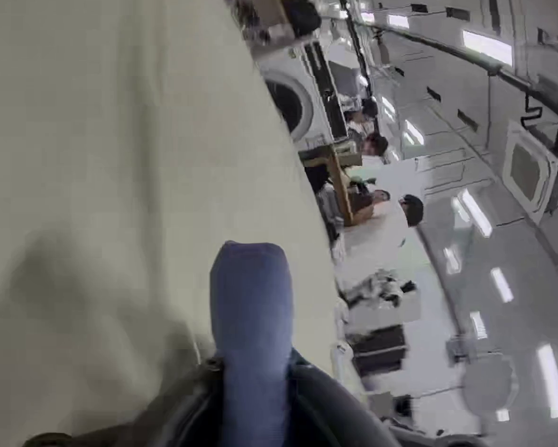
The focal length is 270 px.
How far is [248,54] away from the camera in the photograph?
0.777 meters

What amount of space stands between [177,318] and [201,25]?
0.445 m

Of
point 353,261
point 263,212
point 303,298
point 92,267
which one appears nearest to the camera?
point 92,267

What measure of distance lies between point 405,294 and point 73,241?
472.3 centimetres

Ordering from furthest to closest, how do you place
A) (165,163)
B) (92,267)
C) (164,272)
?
1. (165,163)
2. (164,272)
3. (92,267)

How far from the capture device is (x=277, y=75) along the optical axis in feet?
4.085

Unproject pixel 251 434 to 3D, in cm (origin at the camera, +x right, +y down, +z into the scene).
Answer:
(-0.7, 7.0, 7.2)

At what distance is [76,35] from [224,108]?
26.3 cm

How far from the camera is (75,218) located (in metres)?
0.110

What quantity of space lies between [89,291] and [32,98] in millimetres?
105

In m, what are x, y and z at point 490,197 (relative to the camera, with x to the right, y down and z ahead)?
(6.103, -0.771, 6.252)

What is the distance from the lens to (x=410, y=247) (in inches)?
214.12

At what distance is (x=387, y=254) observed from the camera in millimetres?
1804

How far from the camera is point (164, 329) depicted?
15.4 centimetres

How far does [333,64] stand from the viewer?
1.357 meters

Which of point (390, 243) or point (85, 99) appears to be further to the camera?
point (390, 243)

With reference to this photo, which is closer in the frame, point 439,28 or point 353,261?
point 353,261

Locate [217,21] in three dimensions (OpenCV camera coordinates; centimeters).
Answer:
(-12.5, -44.6, 47.7)

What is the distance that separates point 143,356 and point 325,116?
1.468 meters

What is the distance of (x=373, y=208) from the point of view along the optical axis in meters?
1.773

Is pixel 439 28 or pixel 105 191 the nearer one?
pixel 105 191

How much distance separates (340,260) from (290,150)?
941 millimetres

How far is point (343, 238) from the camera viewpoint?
5.814 ft
